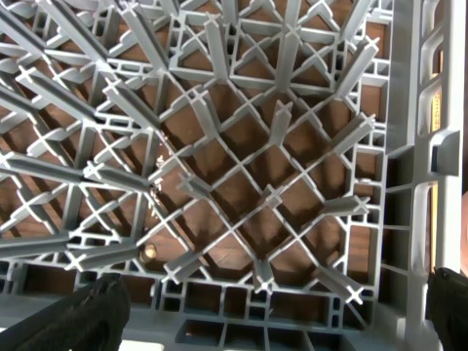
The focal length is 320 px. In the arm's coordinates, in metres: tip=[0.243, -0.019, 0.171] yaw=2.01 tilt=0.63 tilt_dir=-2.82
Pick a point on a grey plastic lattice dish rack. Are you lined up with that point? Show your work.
Grey plastic lattice dish rack: at (44, 48)
Spot straight below the gripper: (255, 250)
Offset right in the picture ≈ -0.183 m
Offset up in the picture ≈ 0.169 m
Picture right, in the arm's axes = (cos(yaw), sin(yaw)) = (cos(2.01), sin(2.01)) = (-0.425, 0.905)
Picture up, in the arm's axes = (-sin(yaw), cos(yaw)) = (-0.905, -0.425)
Move = offset right × picture right + offset up × picture up = -0.183 × (-0.425, 0.905) + 0.169 × (-0.905, -0.425) = (-0.075, -0.237) m
New position = tip + move = (0.243, -0.019) + (-0.075, -0.237) = (0.168, -0.256) m
Distance to move = √((-0.075)² + (-0.237)²) = 0.249 m
Lined up (within 0.02 m)? 0.249 ≥ 0.02, so no
